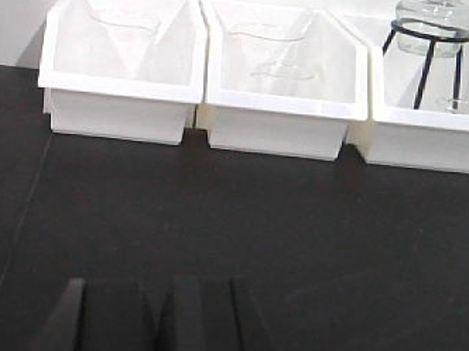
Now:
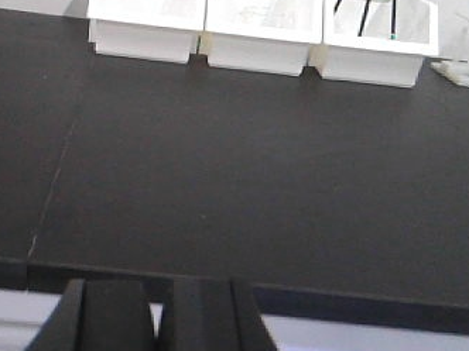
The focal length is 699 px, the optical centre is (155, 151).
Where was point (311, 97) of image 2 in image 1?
[359, 204]
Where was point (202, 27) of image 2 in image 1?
[201, 98]
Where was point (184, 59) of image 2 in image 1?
[175, 139]
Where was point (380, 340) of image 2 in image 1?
out of view
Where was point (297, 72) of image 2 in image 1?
[332, 156]
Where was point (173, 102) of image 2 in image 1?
[160, 226]
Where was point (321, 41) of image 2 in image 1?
[367, 117]
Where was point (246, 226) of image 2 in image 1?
out of view
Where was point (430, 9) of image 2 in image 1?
out of view
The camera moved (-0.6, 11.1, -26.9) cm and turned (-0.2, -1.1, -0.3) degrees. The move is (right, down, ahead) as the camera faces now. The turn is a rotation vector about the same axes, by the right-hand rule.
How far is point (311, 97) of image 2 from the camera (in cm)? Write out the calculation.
Match in image 1: (359, 204)
Lens distortion: small
Corrected for the turn = (359, 204) rotated by (0.2, 1.1, 0.3) degrees = (373, 203)
Disparity in y = 203 - 97 = 106 px
Pixels from centre = 203 - 151 = 52 px
Depth = (focal length * move down - pixels from centre * move ahead) / disparity = (699 * 11.1 - 52 * (-26.9)) / 106 = (7758.9 - (-1398.8)) / 106 = 9157.7 / 106 = 86.4 cm
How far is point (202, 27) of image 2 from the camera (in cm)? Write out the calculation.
Match in image 1: (201, 98)
Lens distortion: small
Corrected for the turn = (201, 98) rotated by (0.2, 1.1, 0.3) degrees = (215, 96)
Disparity in y = 96 - 27 = 69 px
Pixels from centre = 96 - 151 = -55 px
Depth = (focal length * move down - pixels from centre * move ahead) / disparity = (699 * 11.1 - (-55) * (-26.9)) / 69 = (7758.9 - 1479.5) / 69 = 6279.4 / 69 = 91.0 cm
